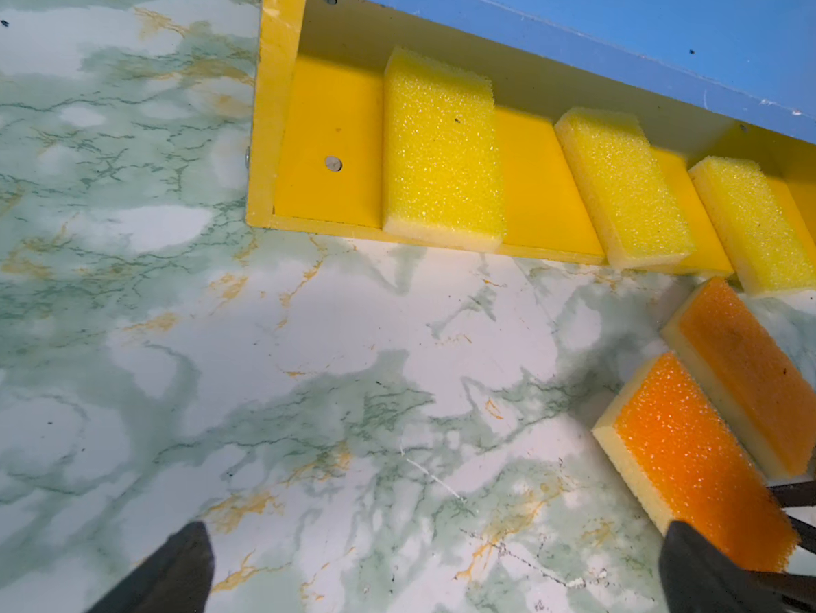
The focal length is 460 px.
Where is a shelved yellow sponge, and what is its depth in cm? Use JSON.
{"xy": [759, 237], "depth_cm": 37.0}
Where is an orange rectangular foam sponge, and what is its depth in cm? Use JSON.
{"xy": [759, 391], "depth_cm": 31.3}
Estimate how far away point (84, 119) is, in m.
0.227
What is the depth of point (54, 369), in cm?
18.3
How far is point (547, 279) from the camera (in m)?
0.304
